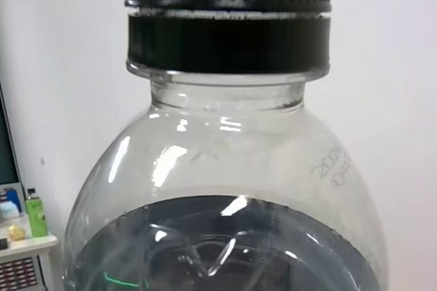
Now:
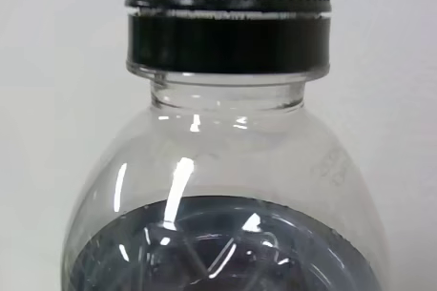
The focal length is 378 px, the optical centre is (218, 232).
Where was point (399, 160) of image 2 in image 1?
out of view
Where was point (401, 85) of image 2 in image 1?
out of view
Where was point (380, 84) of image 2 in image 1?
out of view
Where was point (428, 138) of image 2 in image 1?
out of view
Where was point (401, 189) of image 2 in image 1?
out of view
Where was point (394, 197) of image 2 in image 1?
out of view
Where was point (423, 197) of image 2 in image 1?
out of view
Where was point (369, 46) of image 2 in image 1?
out of view
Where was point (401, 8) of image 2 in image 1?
out of view
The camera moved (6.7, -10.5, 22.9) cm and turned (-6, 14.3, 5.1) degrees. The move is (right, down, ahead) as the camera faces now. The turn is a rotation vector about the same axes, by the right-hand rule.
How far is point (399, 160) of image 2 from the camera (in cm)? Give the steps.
Same point in image 1: out of view, so can't triangulate
Estimated depth: about 28.8 cm
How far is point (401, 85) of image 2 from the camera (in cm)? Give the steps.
Same point in image 1: out of view, so can't triangulate
Estimated depth: about 26.6 cm
